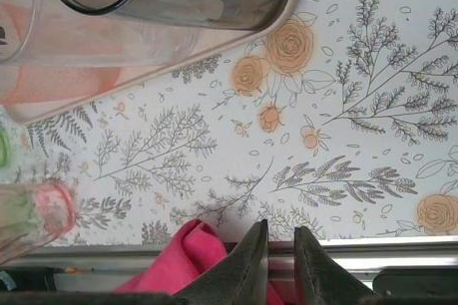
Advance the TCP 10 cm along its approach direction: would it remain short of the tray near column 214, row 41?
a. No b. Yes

b

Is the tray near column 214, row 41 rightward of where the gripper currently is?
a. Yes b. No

b

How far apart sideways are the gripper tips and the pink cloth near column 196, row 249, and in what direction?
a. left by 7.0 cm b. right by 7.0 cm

a

